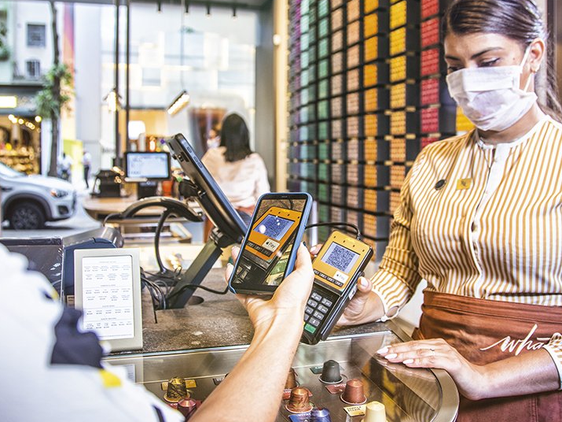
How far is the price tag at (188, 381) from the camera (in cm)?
114.7
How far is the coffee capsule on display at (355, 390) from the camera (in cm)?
108.7
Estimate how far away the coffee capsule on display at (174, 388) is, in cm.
110.2
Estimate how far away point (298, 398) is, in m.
1.054
